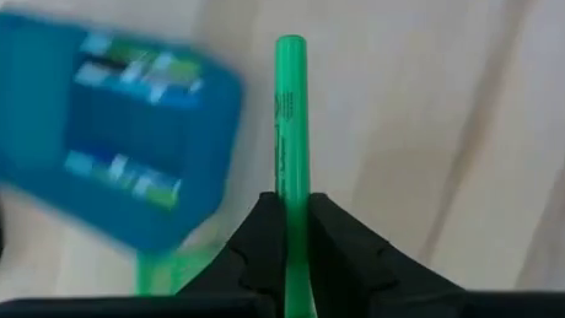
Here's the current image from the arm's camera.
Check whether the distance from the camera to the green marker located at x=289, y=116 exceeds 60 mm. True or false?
true
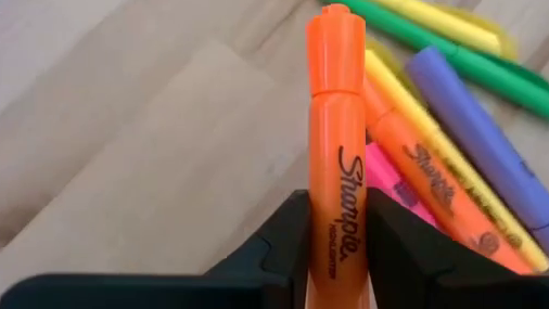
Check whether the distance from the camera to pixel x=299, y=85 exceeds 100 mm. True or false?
true
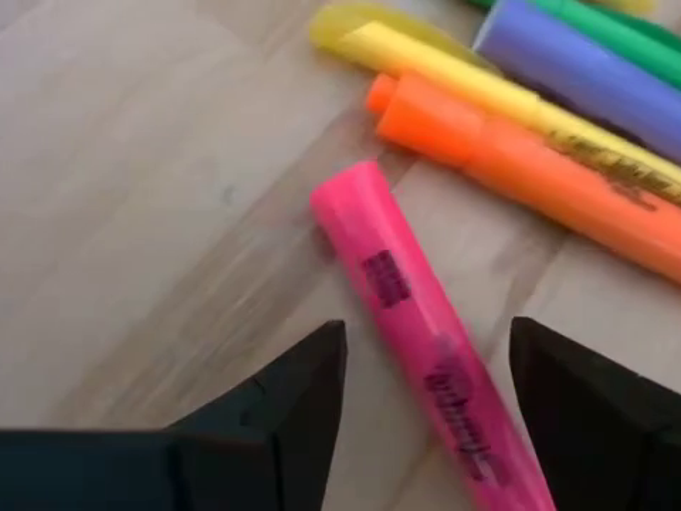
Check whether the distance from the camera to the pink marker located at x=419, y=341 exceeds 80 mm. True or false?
true
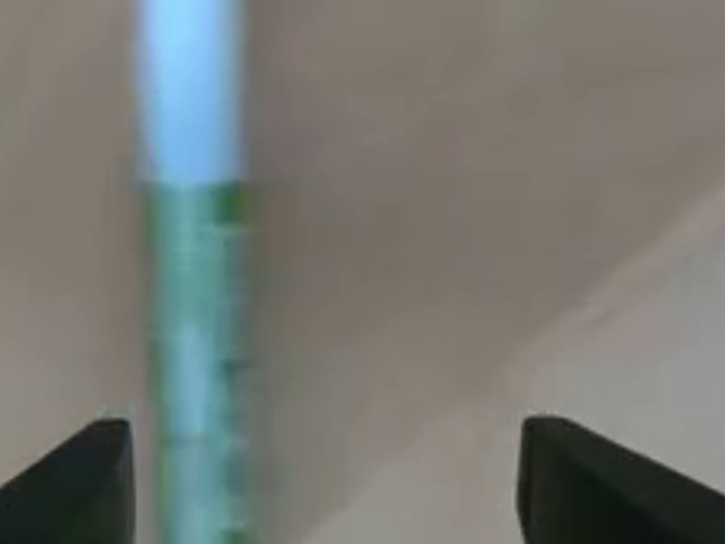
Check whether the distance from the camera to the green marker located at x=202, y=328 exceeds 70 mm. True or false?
true
